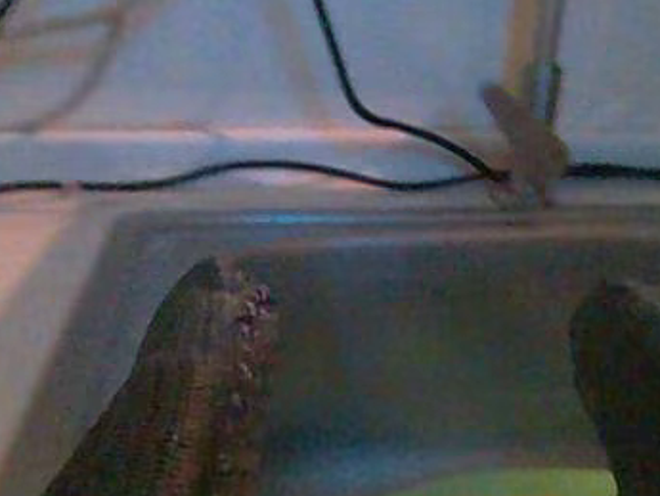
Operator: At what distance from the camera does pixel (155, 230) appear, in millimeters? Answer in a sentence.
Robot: The estimated depth of pixel (155, 230) from the camera is 439 mm.
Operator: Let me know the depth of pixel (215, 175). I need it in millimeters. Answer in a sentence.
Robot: The camera sees pixel (215, 175) at a depth of 513 mm.
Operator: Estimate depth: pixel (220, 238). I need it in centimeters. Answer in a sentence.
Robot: Along the camera's viewing axis, pixel (220, 238) is 43.8 cm out.
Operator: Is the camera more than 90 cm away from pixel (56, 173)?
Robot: No
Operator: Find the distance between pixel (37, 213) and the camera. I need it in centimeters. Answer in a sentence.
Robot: Relative to the camera, pixel (37, 213) sits at a depth of 46.5 cm.
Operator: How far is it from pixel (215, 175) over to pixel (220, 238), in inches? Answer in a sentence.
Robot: The estimated distance from pixel (220, 238) to pixel (215, 175) is 3.5 in.
